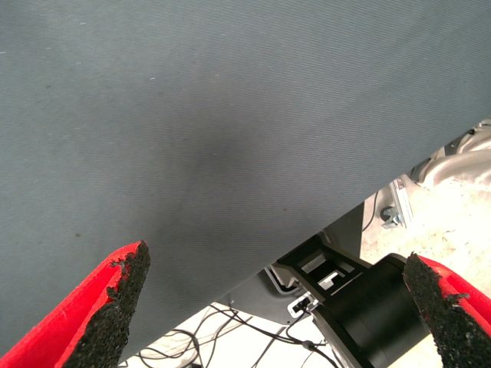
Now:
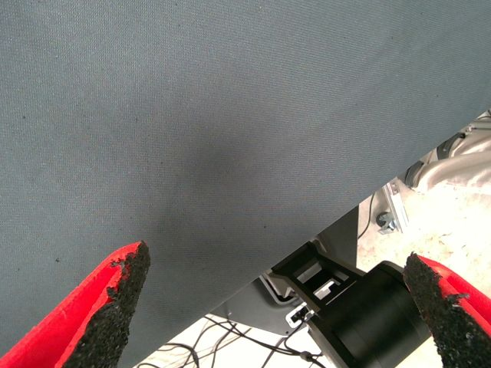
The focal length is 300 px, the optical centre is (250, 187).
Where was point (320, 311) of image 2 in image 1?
[325, 301]
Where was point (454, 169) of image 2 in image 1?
[462, 165]
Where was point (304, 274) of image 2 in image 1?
[308, 265]
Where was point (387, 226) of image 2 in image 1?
[391, 221]
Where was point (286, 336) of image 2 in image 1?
[287, 326]
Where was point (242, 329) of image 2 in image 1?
[243, 317]
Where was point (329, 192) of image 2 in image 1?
[350, 176]
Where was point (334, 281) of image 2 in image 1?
[338, 273]
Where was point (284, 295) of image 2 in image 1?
[287, 285]
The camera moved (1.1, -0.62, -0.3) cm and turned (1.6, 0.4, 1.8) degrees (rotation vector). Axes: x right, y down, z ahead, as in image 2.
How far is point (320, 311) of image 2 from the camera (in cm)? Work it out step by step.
Match in image 1: (325, 301)
Lens distortion: small
Corrected for the turn = (325, 301) rotated by (-1.6, -0.4, -1.8) degrees = (327, 308)
Disparity in x = 327 - 320 = 7 px, too small to triangulate
Estimated depth: about 47.1 cm
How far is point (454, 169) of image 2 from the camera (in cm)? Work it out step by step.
Match in image 1: (462, 165)
Lens distortion: small
Corrected for the turn = (462, 165) rotated by (-1.6, -0.4, -1.8) degrees = (458, 167)
Disparity in x = 458 - 454 = 4 px, too small to triangulate
Estimated depth: about 117.0 cm
